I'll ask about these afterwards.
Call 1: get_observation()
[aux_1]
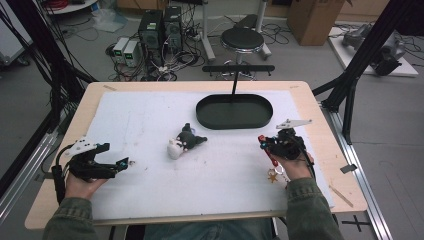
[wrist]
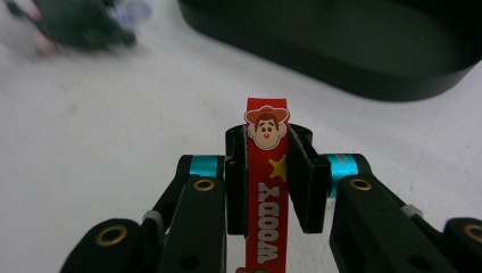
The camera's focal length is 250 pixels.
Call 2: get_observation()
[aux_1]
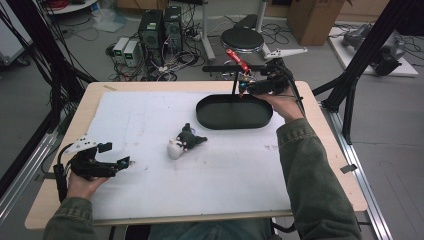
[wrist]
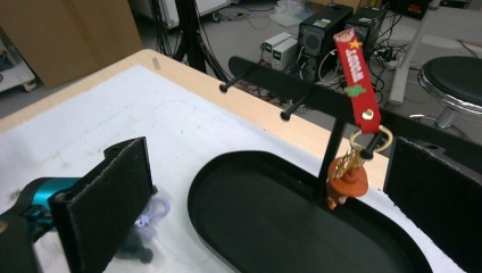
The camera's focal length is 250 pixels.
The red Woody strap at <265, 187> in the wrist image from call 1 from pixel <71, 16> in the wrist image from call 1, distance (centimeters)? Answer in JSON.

{"value_cm": 23.3}

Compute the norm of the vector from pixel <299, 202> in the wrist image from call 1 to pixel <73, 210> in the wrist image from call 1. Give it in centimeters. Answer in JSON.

{"value_cm": 16.3}

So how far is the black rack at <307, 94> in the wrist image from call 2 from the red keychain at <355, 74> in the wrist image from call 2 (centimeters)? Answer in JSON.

{"value_cm": 3.9}

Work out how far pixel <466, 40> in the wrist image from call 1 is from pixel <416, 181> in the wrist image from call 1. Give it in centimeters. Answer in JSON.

{"value_cm": 15.1}

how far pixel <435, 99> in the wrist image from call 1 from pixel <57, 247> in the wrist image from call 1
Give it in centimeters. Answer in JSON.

{"value_cm": 29.1}

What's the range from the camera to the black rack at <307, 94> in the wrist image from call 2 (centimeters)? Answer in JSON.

{"value_cm": 21.1}

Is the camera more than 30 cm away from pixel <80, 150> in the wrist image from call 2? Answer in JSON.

{"value": true}

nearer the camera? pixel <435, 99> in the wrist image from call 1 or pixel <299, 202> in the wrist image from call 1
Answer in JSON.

{"value": "pixel <299, 202> in the wrist image from call 1"}

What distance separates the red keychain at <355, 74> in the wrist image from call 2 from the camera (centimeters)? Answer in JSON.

{"value_cm": 19.3}

